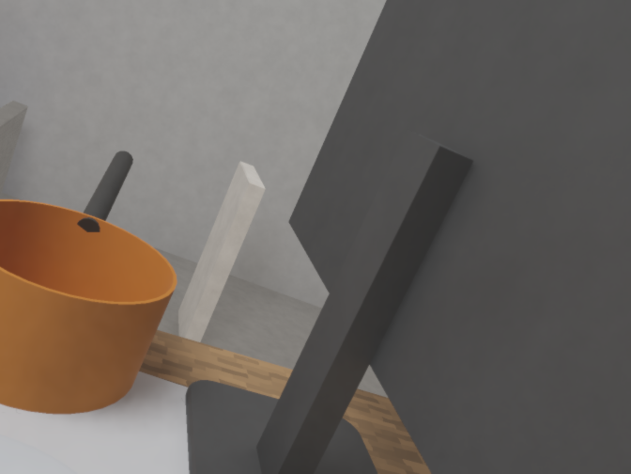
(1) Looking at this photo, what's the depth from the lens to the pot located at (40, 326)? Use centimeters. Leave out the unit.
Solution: 41.3
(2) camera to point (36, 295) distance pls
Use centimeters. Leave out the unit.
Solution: 40.5
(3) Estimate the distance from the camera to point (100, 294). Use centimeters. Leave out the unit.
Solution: 57.7
